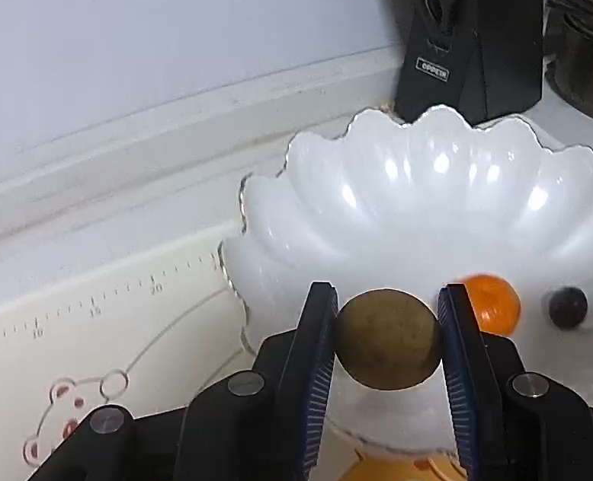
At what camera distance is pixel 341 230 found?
1.103 ft

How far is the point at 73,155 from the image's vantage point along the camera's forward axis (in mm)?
377

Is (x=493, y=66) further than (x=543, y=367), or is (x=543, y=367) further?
(x=493, y=66)

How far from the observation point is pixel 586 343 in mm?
249

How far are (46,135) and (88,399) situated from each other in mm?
222

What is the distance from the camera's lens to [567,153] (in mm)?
311

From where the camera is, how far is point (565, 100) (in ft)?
1.664

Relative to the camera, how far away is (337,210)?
338 millimetres

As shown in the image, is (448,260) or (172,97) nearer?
(448,260)

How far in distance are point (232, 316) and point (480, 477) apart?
0.822 feet

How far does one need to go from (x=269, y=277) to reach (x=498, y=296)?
133 mm

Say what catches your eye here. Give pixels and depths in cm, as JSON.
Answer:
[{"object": "white scalloped bowl", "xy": [447, 195], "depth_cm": 34.9}, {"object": "round brownish-green fruit", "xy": [387, 339], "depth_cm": 10.5}, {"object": "black knife block", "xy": [469, 20], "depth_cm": 35.8}, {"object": "dark grape", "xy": [566, 307], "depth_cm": 25.7}, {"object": "cartoon-printed mat", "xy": [12, 393], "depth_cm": 26.2}]

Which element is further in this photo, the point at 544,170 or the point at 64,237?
the point at 64,237

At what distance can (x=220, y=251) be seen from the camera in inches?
9.73

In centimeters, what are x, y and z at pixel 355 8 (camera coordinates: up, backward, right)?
(23.2, -42.8, 5.3)

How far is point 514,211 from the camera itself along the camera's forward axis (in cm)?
33.6

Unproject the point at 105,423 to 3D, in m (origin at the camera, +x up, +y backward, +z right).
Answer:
(-0.034, -0.077, -0.036)

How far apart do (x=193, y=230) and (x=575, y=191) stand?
0.983 feet
